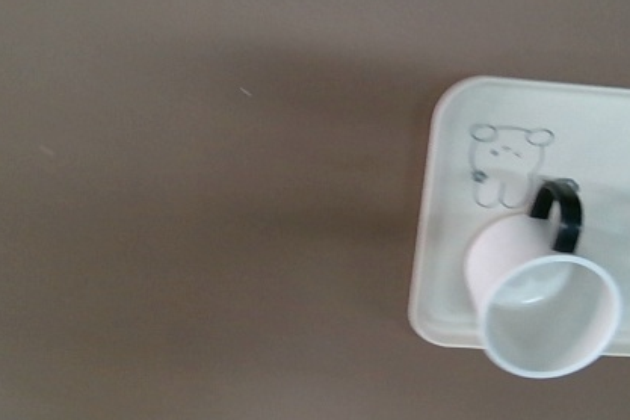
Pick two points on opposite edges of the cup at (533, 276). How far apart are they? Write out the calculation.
Real size: about 12.1 cm
Edge pixels: (506, 216), (575, 370)
Size in the image = sqrt((575 - 506)^2 + (370 - 216)^2) = 169 px
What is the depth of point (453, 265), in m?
0.464
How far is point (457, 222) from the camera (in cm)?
44.9
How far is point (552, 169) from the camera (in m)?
0.433
